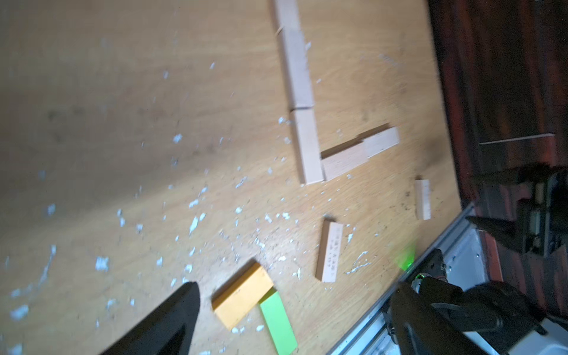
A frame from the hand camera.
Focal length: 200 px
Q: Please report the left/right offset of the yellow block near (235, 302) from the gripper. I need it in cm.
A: 5.7 cm to the left
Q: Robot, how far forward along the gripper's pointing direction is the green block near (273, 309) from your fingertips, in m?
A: 0.079 m
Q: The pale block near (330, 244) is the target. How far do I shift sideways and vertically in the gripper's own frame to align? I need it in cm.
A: 5.4 cm to the right and 10.9 cm down
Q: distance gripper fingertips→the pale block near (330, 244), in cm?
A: 18.8 cm
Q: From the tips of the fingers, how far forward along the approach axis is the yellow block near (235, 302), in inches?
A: 2.7 in
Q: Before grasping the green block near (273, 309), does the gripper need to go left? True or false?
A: True
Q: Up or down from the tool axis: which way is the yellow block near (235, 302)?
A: Down
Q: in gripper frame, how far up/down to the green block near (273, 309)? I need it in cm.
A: 14.1 cm down
